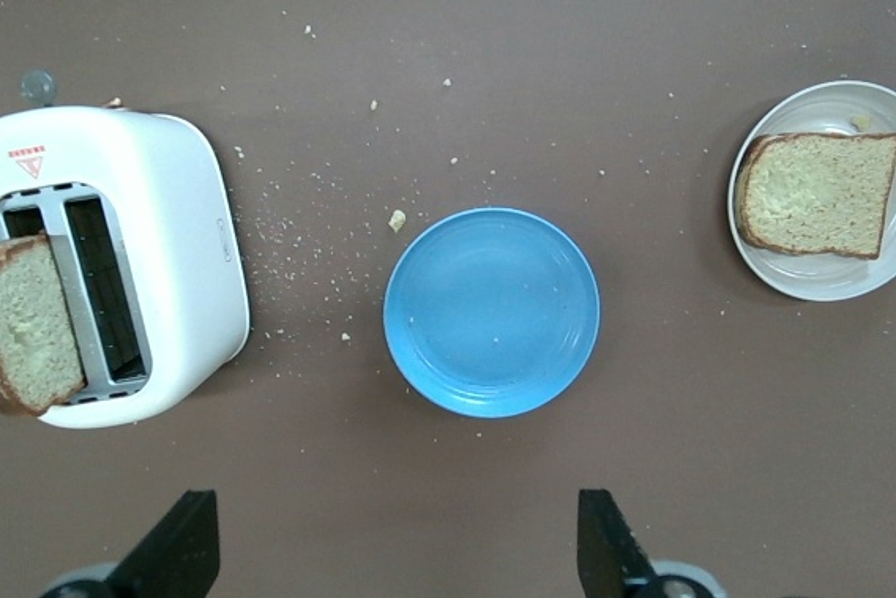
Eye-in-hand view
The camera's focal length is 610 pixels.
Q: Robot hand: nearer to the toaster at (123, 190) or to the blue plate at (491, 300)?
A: the toaster
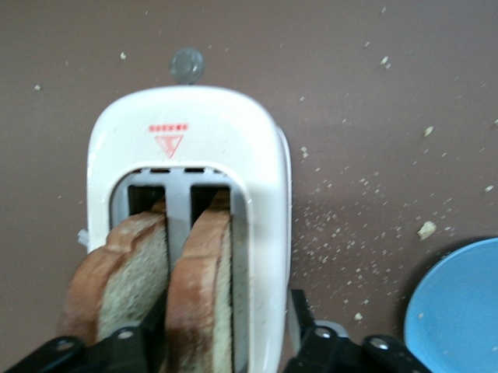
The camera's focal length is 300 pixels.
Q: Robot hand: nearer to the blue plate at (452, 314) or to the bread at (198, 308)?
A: the bread
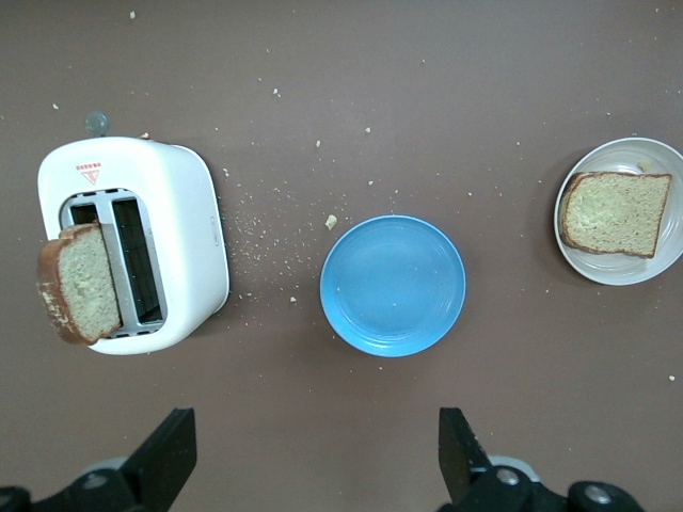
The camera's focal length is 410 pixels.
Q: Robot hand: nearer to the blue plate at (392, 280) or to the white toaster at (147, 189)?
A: the white toaster
